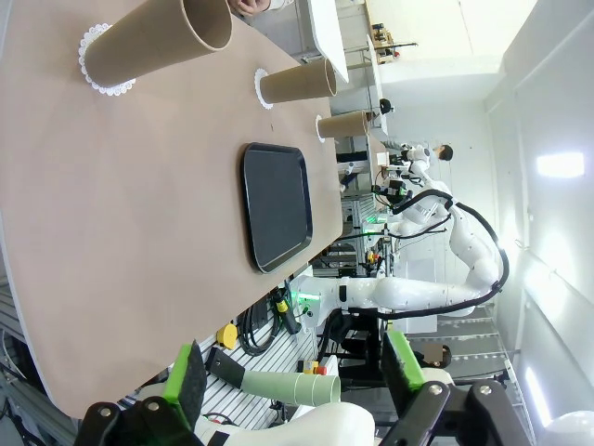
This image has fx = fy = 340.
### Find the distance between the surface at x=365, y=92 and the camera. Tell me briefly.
Depth: 394.4 centimeters.

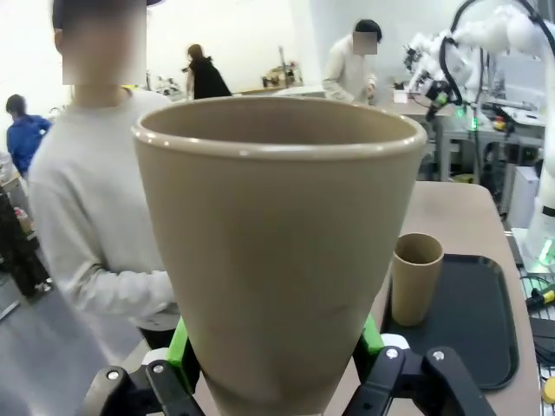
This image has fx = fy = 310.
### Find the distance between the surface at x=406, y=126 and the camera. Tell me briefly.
Depth: 8.4 centimeters.

